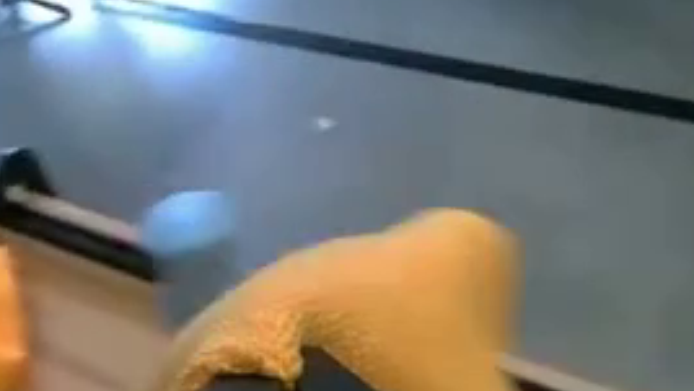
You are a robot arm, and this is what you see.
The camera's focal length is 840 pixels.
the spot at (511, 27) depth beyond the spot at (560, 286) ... 0.60 m
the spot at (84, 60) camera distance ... 2.44 m
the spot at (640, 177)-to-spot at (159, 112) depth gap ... 0.36 m
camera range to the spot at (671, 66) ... 2.10 m
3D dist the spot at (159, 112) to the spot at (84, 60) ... 0.40 m
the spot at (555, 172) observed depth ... 1.90 m
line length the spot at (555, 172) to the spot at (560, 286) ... 0.31 m
